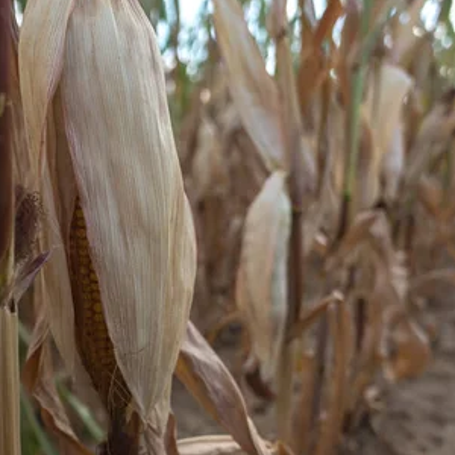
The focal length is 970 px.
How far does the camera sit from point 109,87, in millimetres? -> 466 mm
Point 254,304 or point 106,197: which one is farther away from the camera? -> point 254,304
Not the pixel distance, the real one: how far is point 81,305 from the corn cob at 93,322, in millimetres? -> 11 mm
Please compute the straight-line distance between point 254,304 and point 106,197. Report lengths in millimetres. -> 351 mm
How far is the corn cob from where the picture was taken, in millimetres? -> 520 mm
